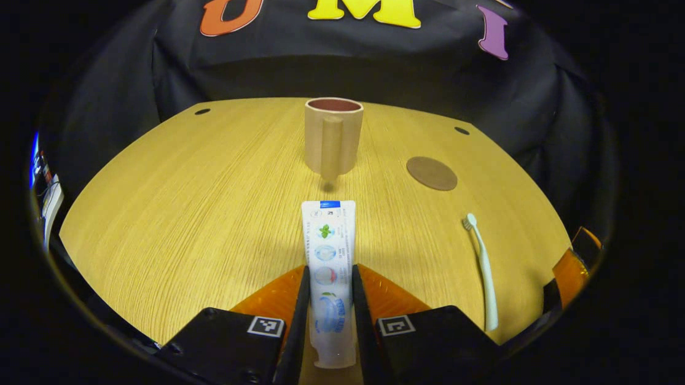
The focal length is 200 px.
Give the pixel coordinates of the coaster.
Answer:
[431,173]

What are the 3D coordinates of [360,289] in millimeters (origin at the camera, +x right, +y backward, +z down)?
(11, -103, 65)

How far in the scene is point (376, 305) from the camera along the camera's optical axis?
84 millimetres

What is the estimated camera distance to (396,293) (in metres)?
0.10

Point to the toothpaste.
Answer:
[329,271]

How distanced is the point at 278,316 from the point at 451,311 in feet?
0.26

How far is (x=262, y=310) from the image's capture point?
0.07 m

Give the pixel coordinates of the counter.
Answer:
(187, 210)

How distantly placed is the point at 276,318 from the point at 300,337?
0.057 ft

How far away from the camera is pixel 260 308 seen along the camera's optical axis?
0.249ft

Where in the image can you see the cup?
(333, 136)

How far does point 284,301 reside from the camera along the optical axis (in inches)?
3.38

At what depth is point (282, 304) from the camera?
83mm

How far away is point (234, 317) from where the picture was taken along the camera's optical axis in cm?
5.9

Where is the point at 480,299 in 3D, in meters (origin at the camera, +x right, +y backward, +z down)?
(0.193, -0.181, 0.167)

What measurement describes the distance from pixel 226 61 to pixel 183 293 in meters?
0.98

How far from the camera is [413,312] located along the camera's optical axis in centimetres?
7.5

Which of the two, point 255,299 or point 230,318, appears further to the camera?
point 255,299

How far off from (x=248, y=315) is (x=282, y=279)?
0.05m
